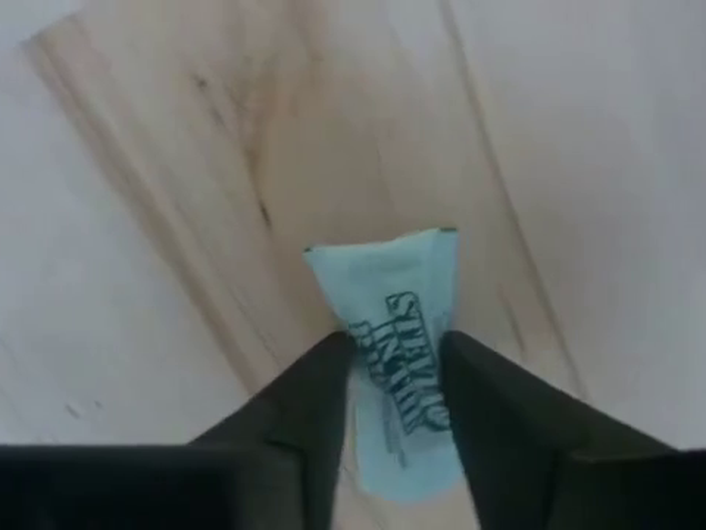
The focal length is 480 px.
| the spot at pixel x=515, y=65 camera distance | 8.9cm |
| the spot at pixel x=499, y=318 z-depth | 10.2cm |
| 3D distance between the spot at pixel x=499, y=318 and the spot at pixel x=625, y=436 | 4.2cm |
